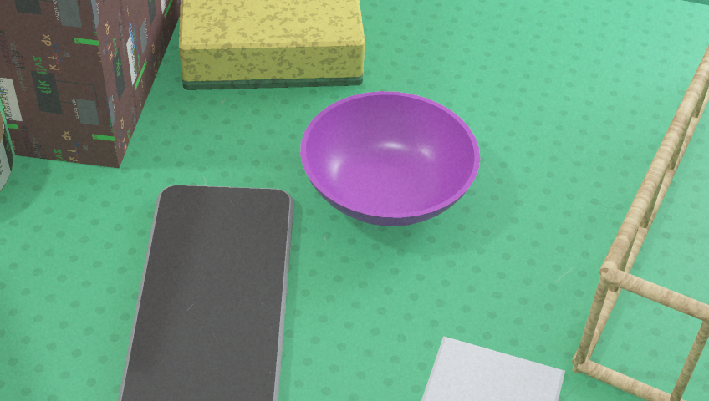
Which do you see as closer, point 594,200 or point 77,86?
point 77,86

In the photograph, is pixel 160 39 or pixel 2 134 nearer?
pixel 2 134

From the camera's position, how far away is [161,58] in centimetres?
70.0

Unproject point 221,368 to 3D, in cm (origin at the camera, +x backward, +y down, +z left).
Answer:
(-53.8, 8.0, 6.3)

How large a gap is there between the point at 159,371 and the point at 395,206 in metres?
0.162

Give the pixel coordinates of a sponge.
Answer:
(270, 43)

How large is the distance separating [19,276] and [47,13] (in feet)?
0.444

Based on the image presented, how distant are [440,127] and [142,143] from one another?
0.564ft

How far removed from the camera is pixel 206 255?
585 mm

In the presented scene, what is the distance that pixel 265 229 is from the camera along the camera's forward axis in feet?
1.965

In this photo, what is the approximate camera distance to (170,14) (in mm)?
707

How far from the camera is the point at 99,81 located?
59.0cm

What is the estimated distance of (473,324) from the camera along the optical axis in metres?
0.571

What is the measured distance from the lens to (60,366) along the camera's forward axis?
0.545m

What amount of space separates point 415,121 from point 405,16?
0.121m

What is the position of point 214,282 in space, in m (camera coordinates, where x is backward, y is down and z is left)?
(-0.573, 0.042, 0.071)

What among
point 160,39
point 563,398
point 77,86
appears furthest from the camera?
point 160,39

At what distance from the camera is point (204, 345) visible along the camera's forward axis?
54.6cm
